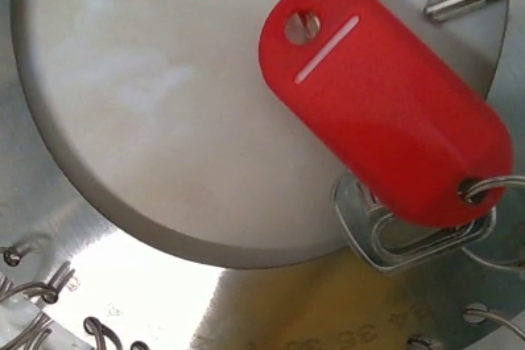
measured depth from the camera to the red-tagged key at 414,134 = 83 millimeters
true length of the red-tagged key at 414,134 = 49 millimeters
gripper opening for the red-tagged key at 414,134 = 21 millimeters
